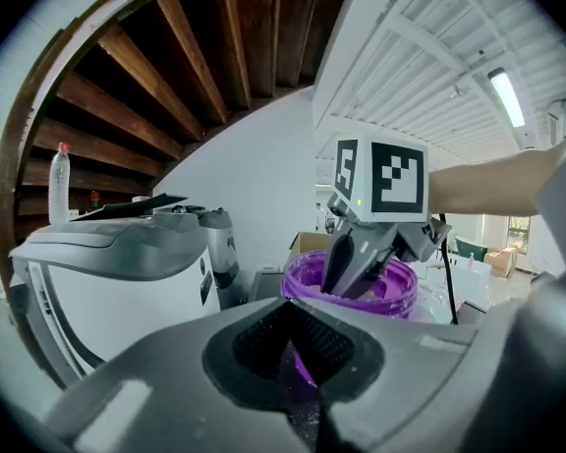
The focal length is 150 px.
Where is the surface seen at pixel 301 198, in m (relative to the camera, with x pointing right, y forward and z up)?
(0.179, 1.443, 0.272)

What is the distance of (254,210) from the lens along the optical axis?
1.384 meters

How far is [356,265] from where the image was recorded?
13.5cm

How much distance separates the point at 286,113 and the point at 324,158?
2.599m

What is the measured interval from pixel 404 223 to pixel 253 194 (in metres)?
1.350

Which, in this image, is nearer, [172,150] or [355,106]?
[172,150]

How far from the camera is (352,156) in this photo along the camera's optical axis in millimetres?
106

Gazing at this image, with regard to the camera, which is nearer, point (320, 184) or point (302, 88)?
point (302, 88)

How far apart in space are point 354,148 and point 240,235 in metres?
1.385

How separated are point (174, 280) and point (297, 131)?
1.563 metres

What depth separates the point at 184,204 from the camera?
4.214 feet

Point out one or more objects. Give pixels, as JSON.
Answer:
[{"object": "detergent tub", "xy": [307, 282]}]

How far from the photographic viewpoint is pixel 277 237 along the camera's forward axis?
4.789ft

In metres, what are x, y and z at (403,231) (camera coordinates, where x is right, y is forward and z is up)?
(0.095, 0.098, -0.004)

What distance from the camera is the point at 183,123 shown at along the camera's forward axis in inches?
33.62

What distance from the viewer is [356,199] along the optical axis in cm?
10.6

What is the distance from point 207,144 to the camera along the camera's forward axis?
121.7 cm

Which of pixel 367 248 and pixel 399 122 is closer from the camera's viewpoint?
pixel 367 248
